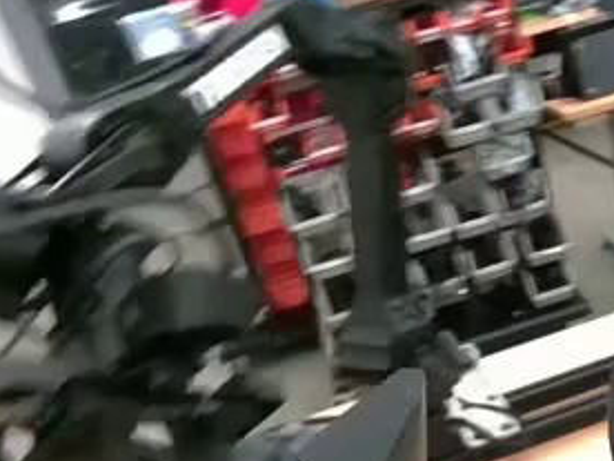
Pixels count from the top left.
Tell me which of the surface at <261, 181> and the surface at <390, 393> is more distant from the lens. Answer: The surface at <261, 181>
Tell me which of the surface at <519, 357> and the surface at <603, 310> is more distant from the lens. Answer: The surface at <603, 310>
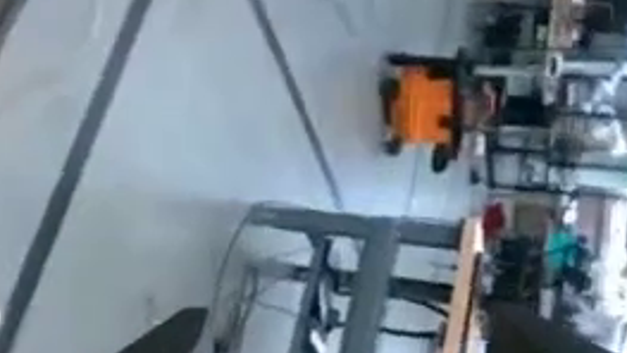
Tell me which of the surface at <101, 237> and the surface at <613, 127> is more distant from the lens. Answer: The surface at <613, 127>
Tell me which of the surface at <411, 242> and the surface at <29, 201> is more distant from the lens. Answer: The surface at <411, 242>
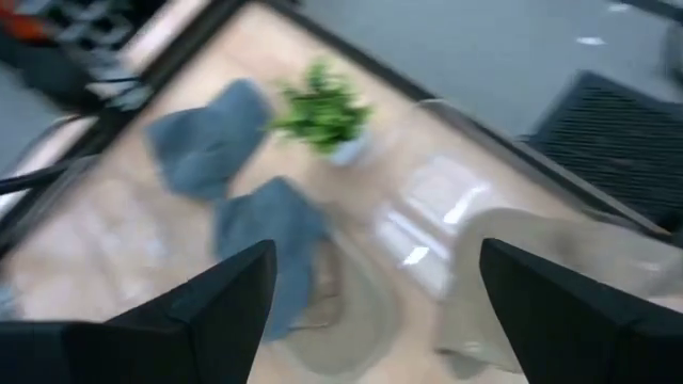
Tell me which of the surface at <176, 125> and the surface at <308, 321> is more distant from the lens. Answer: The surface at <176, 125>
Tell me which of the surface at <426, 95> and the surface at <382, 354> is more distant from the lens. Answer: The surface at <426, 95>
